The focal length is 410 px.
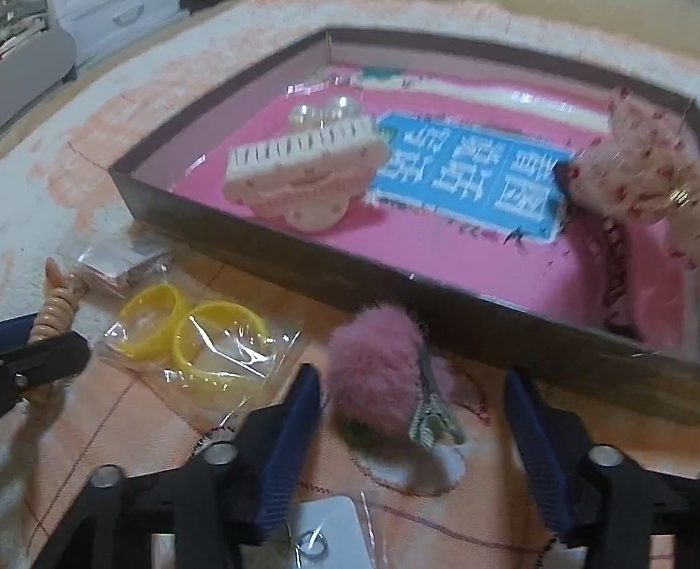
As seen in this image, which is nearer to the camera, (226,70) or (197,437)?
(197,437)

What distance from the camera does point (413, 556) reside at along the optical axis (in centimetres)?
9.7

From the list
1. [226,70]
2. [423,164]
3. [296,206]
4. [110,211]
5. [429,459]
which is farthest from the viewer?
[226,70]

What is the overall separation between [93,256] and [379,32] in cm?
26.4

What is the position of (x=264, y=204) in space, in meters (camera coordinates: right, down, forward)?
(-0.039, -0.035, 0.178)

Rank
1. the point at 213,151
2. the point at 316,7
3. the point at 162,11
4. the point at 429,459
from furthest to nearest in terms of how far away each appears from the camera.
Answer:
the point at 162,11 → the point at 316,7 → the point at 213,151 → the point at 429,459

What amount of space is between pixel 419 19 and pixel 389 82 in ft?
0.657

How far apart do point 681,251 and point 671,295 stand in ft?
0.112

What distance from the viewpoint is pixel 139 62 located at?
0.445 meters

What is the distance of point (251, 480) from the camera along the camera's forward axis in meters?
0.077

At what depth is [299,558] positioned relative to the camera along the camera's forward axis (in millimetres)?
89

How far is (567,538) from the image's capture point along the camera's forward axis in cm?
5.9

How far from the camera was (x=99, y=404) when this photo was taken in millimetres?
138

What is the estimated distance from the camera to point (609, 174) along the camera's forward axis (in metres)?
0.117

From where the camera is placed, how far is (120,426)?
132mm

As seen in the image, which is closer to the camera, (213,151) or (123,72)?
(213,151)

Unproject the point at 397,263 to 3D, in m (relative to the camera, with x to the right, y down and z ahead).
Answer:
(0.020, -0.009, 0.171)

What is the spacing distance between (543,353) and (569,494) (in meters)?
0.056

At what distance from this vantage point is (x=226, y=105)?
25.0 centimetres

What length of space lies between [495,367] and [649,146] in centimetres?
10.4

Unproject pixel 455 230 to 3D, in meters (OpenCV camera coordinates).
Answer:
(0.047, -0.024, 0.177)

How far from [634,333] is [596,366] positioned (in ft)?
0.054

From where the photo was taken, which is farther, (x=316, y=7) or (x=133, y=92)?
(x=316, y=7)
